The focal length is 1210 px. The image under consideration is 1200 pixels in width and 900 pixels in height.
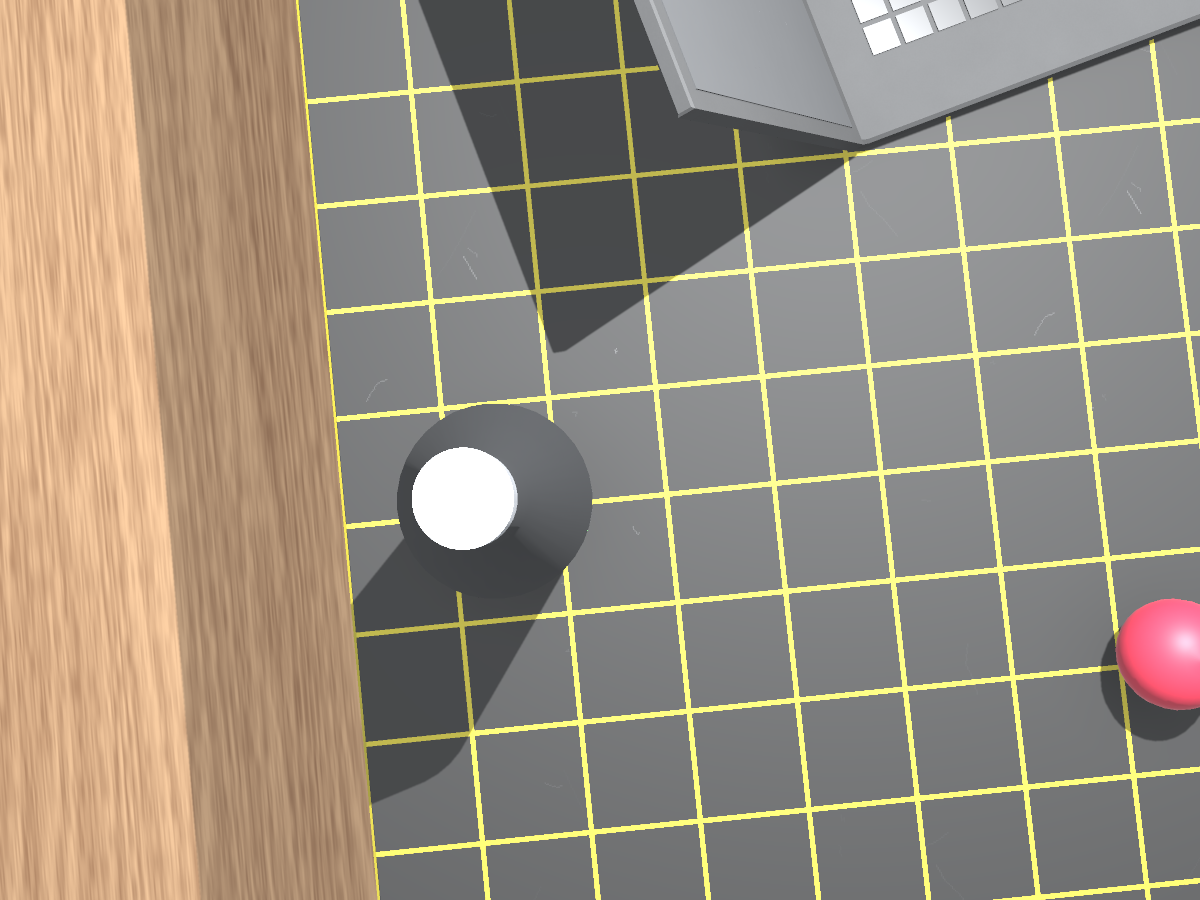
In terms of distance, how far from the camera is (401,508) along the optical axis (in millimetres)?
463

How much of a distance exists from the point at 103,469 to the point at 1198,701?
50.43 inches

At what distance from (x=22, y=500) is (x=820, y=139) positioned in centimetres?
123.3

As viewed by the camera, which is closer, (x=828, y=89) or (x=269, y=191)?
(x=828, y=89)

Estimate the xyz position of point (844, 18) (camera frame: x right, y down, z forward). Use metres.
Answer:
(0.133, -0.234, 0.656)

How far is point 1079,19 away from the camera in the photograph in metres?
0.657

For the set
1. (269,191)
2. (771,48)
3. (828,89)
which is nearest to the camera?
(771,48)

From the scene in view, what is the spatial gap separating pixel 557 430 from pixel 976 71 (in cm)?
35.1

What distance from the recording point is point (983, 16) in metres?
0.657

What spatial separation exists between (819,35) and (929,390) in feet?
0.661

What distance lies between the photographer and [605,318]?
660mm

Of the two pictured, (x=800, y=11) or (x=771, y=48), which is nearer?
(x=771, y=48)

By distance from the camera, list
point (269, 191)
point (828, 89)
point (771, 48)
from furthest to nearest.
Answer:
1. point (269, 191)
2. point (828, 89)
3. point (771, 48)

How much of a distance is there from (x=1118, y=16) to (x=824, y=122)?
0.190 meters

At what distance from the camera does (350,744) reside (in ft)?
4.865

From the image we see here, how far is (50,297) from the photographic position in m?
1.506

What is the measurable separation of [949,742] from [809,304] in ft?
0.815

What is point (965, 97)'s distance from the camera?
655 millimetres

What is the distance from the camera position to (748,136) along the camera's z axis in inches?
26.19

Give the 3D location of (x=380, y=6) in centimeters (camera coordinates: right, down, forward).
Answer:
(-12.1, -24.5, 66.8)

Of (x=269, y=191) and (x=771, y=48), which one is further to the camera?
(x=269, y=191)

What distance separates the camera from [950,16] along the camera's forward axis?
656 millimetres

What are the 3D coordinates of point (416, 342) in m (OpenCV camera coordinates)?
(-0.100, -0.059, 0.659)
